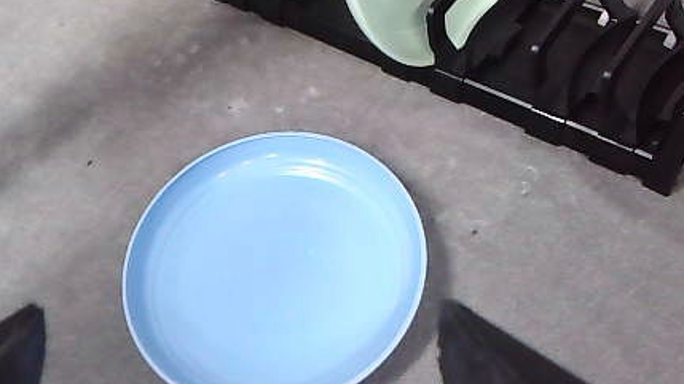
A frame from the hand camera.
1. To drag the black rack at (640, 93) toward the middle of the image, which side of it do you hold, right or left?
left
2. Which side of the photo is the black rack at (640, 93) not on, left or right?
left
